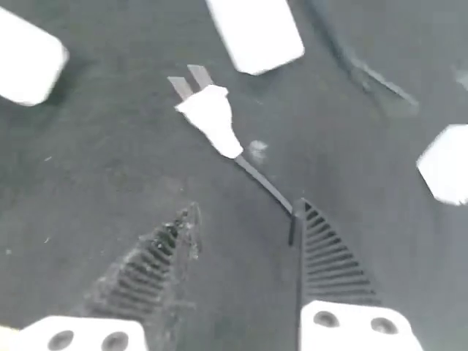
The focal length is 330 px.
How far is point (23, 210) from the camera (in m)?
0.166
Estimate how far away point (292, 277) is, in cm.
22.9
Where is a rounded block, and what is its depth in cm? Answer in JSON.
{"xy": [26, 66], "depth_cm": 14.5}
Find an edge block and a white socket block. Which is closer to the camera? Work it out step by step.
Edge block: pixel (445, 171), depth ≈ 26.3 cm
White socket block: pixel (257, 29), depth ≈ 18.3 cm
Depths: 18.3 < 26.3
Closer: white socket block
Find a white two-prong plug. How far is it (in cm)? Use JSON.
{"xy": [209, 113], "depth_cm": 19.6}
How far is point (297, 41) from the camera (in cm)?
18.8
